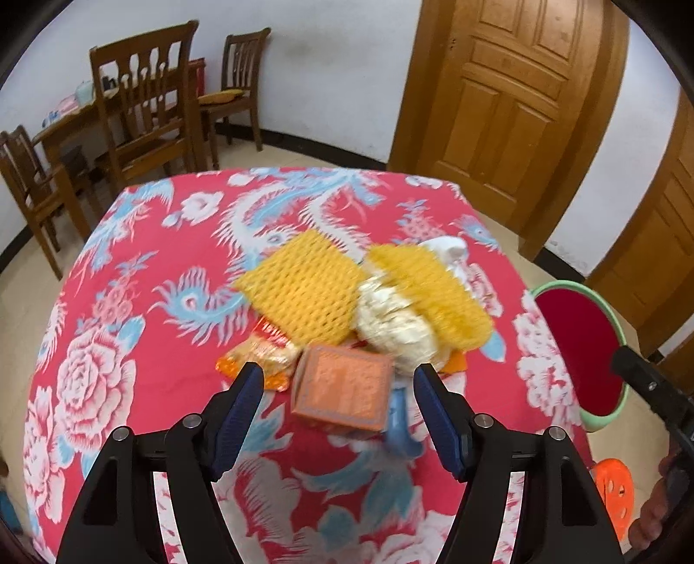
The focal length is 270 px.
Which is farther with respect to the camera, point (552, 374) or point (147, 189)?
point (147, 189)

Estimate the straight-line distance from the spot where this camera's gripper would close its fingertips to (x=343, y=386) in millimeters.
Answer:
16

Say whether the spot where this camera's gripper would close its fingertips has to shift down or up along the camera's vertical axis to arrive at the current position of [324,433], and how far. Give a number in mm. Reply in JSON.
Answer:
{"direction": "down", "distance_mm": 56}

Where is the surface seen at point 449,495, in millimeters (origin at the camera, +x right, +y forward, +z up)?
(76, 138, -138)

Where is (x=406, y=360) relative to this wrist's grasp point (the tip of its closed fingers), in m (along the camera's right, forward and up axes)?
(0.038, 0.018, -0.002)

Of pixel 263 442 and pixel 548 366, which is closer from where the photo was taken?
pixel 263 442

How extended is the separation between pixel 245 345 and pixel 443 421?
0.138 metres

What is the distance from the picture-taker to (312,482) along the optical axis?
0.460 feet

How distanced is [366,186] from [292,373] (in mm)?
291

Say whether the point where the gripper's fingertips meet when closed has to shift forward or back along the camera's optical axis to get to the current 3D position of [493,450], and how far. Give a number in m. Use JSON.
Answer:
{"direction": "back", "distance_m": 0.072}

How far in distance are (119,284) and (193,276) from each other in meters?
0.094

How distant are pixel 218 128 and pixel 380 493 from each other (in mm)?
2397

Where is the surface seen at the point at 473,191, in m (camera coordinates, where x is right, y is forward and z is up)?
(0.795, 1.381, 0.634)

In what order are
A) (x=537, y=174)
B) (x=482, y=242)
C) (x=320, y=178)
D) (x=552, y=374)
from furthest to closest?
(x=537, y=174) > (x=320, y=178) > (x=482, y=242) > (x=552, y=374)

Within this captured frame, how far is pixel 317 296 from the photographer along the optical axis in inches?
7.36

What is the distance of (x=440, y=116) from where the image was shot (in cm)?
118.7

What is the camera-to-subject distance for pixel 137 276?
219 millimetres

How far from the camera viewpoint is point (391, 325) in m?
0.148

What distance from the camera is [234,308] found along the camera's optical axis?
214 mm

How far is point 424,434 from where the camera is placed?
167mm

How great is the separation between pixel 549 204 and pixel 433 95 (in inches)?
33.53

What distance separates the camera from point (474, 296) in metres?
0.253

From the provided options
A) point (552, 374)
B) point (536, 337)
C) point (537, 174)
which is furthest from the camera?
point (537, 174)

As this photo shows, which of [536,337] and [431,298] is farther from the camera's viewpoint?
[536,337]

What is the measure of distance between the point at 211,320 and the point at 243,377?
0.408ft

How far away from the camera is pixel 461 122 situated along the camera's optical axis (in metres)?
1.145

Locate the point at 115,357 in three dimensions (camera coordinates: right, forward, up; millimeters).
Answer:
(-194, 165, -52)
